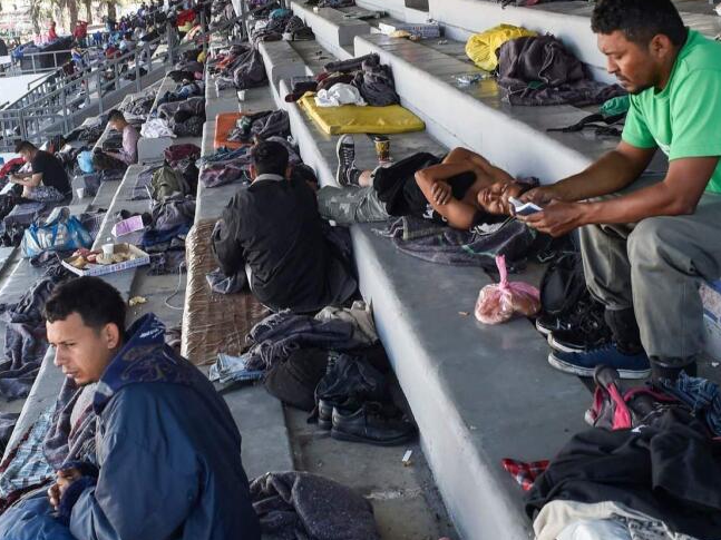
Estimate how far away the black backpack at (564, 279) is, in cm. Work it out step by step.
Opposite edges: (564, 252), (564, 313)
True span parallel to the image plane ≈ 25.2 cm
Span in pixels = 313 - 252 = 61 px
Focal length ≈ 930 px
Distance = focal length * true span / span in pixels = 930 * 25.2 / 61 = 384.2 cm
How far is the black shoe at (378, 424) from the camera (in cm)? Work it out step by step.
Opposite edges: (331, 417), (417, 430)
True span parallel to the image plane ≈ 35.8 cm
Span in pixels = sqrt((417 - 331)^2 + (430 - 417)^2) = 87 px
Distance = focal length * true span / span in pixels = 930 * 35.8 / 87 = 382.7 cm
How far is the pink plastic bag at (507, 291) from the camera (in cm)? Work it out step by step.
Opposite edges: (500, 255), (500, 323)
True span parallel to the image plane ≈ 28.0 cm
Span in pixels = 323 - 255 = 68 px
Distance = focal length * true span / span in pixels = 930 * 28.0 / 68 = 382.9 cm
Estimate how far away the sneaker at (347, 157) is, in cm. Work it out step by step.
Opposite edges: (347, 135), (348, 186)
True span parallel to the image plane ≈ 34.9 cm
Span in pixels = sqrt((348 - 347)^2 + (186 - 135)^2) = 51 px
Distance = focal length * true span / span in pixels = 930 * 34.9 / 51 = 636.4 cm
